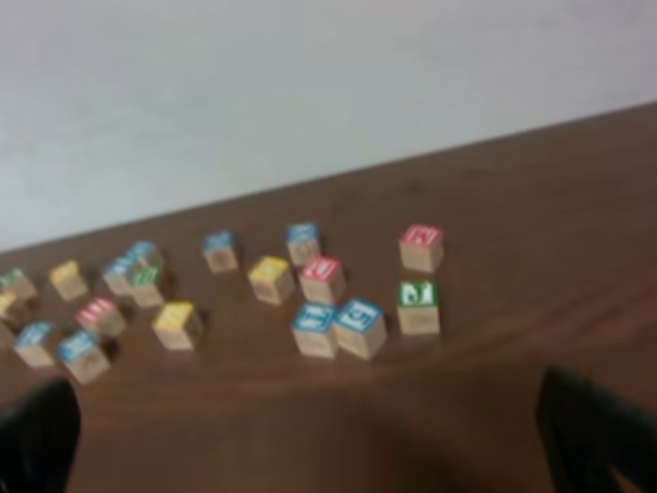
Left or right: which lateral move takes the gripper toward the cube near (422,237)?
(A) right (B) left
A
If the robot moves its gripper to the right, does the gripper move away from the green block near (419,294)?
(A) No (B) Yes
A
